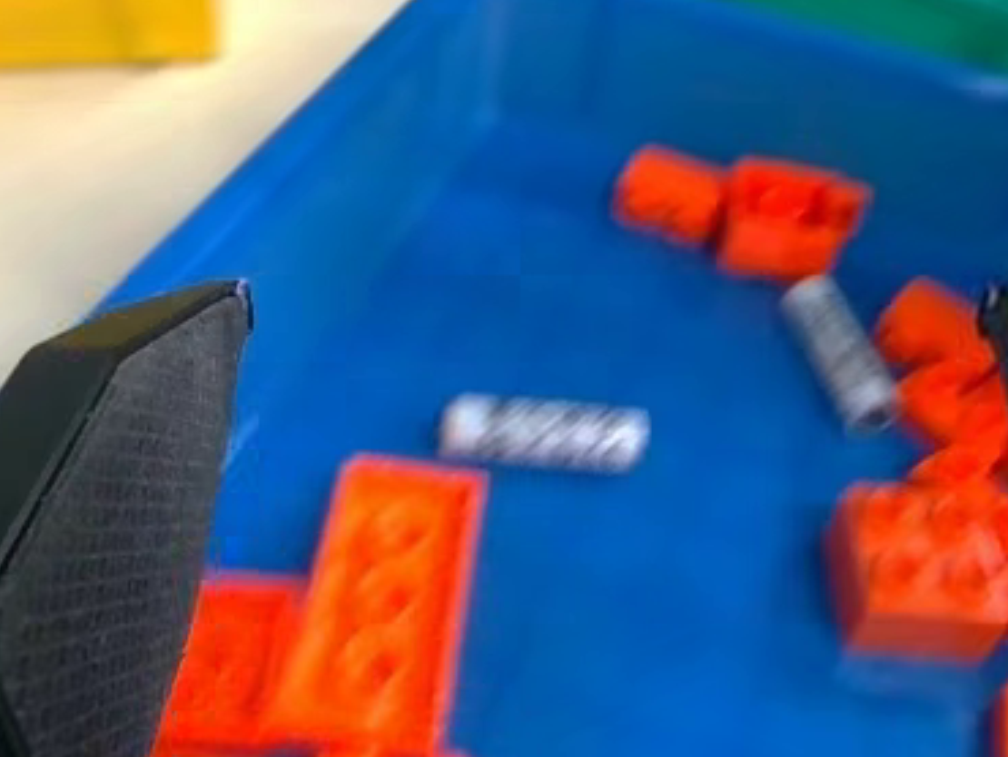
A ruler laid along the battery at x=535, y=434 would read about 4.8 cm.
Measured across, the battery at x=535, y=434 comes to 1.5 cm.
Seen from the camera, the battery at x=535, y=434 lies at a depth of 24.6 cm.
